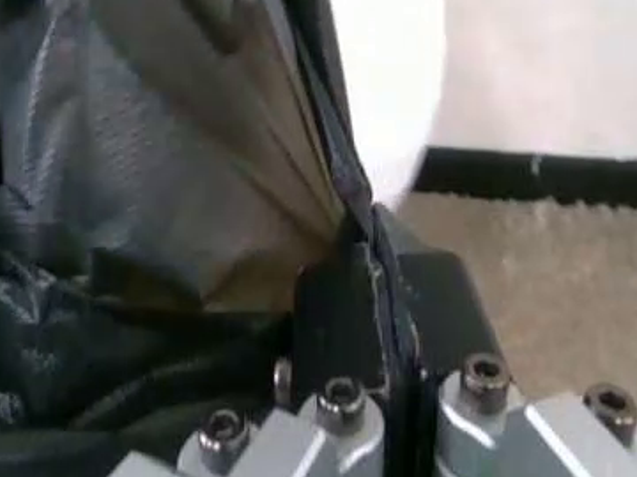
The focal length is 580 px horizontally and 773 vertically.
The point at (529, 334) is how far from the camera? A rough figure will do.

approx. 58 centimetres

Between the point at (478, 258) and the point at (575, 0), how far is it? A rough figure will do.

approx. 23 centimetres

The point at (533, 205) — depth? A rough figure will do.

approx. 64 centimetres

